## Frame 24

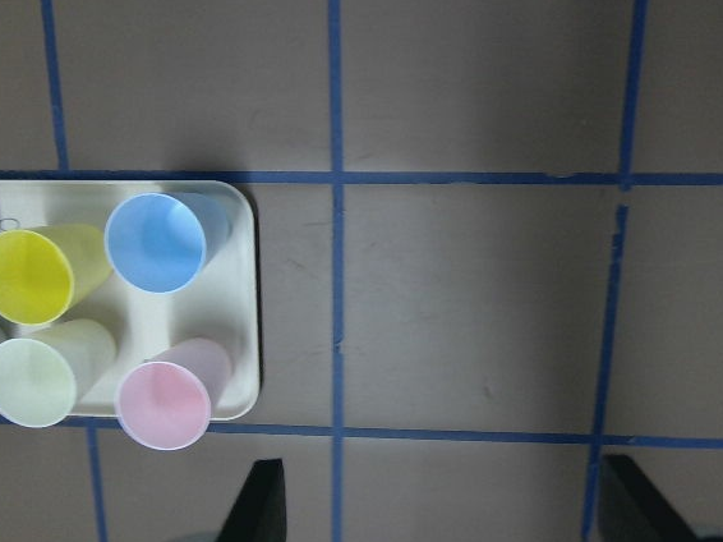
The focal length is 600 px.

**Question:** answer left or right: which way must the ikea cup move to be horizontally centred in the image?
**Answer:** right

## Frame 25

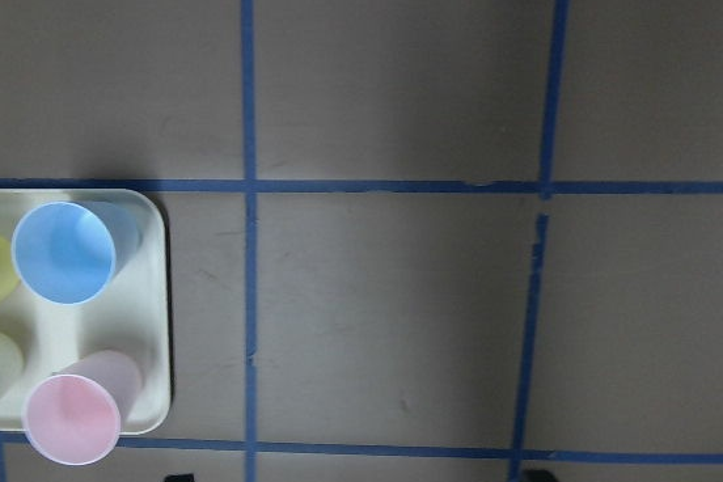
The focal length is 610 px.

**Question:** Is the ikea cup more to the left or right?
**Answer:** left

